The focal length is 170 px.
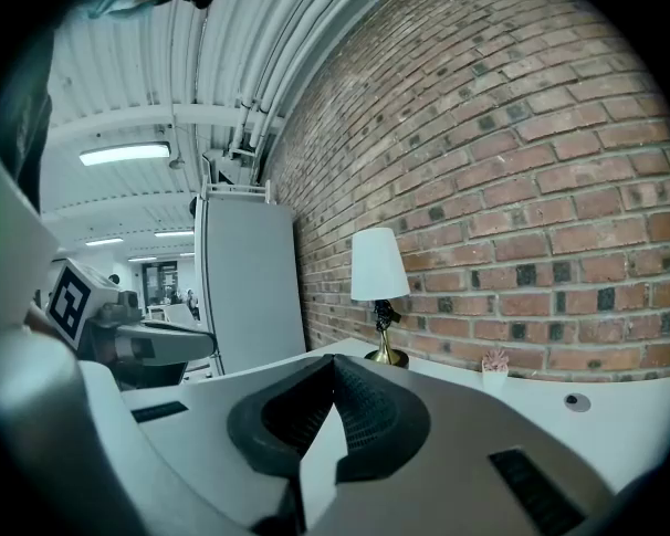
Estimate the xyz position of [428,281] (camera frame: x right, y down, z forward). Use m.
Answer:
(0.252, 0.035, 0.416)

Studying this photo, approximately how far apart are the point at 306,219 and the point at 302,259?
0.259m

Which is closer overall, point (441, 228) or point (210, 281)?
point (441, 228)

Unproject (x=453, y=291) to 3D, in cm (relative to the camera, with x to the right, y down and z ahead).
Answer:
(29.3, 5.6, 36.0)

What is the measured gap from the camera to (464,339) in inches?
13.05

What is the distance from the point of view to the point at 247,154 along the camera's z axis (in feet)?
5.183

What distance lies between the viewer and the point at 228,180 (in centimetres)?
186.7

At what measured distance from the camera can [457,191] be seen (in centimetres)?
33.3

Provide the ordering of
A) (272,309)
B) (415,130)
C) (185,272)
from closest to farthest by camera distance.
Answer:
(415,130), (272,309), (185,272)

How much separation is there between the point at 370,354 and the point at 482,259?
402mm

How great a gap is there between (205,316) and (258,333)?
291 millimetres

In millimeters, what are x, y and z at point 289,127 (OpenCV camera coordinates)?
(-416, -1293, 1245)

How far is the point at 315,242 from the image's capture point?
0.918 meters

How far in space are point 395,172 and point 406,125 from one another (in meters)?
0.164

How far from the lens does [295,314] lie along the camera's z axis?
3.168 ft

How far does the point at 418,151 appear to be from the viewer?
1.305 ft

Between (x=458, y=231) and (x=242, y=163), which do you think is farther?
(x=242, y=163)

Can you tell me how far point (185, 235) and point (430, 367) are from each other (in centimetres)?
458.3

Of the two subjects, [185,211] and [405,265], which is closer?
[405,265]

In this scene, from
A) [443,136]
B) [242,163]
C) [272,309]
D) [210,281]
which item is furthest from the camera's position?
[242,163]

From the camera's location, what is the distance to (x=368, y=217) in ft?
1.914

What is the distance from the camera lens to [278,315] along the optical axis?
2.965 feet

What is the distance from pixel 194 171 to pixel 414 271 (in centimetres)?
315.6
